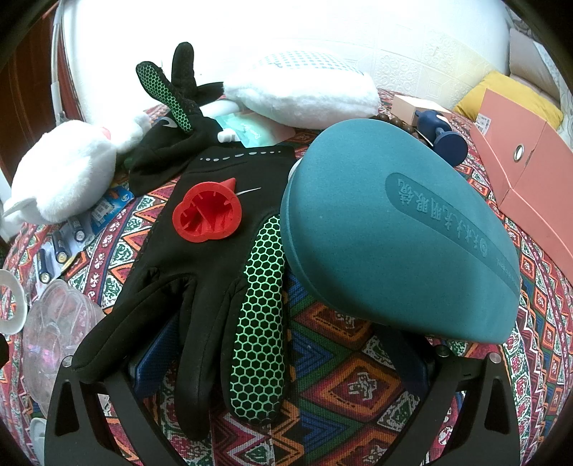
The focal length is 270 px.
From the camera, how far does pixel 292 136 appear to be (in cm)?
20.5

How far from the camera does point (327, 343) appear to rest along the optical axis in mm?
108

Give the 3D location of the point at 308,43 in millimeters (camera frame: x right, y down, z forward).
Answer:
(35, -437, 421)

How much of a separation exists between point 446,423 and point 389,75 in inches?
26.45

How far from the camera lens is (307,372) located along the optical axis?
10.0cm

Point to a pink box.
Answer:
[523, 172]

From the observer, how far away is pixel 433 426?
0.137 ft

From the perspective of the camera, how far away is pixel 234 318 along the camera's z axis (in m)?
0.080

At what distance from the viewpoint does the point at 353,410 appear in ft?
0.294

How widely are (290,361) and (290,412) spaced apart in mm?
22

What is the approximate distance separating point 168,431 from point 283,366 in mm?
59

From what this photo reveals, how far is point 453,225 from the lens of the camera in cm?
6.0

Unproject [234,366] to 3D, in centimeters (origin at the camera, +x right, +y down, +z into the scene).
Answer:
(-1.8, 3.6, 7.7)

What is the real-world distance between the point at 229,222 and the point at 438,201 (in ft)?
0.242

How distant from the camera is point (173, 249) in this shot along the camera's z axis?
0.096 meters

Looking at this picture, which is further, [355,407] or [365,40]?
[365,40]

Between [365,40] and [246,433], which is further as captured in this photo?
[365,40]

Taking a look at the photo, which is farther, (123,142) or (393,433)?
(123,142)

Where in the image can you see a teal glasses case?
[398, 233]
